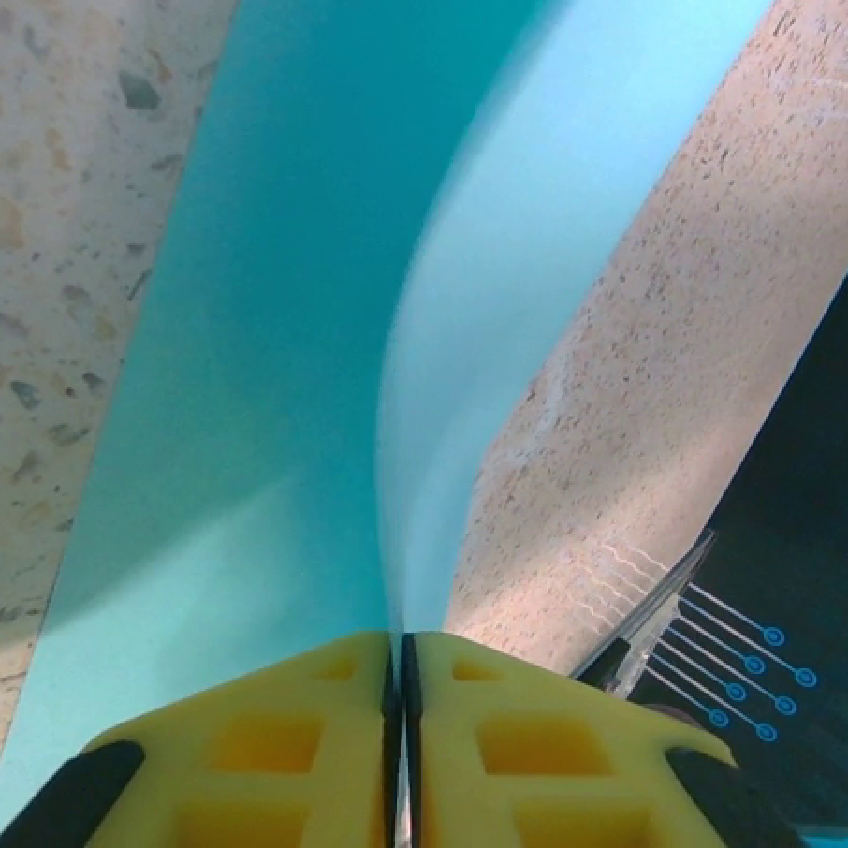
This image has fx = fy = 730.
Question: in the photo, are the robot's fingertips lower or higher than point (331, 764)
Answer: higher

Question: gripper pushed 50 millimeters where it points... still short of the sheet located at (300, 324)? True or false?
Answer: false

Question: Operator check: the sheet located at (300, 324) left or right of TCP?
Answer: left

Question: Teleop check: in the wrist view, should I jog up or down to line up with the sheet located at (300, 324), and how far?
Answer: 37 millimeters up

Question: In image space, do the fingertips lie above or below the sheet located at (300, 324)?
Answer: below

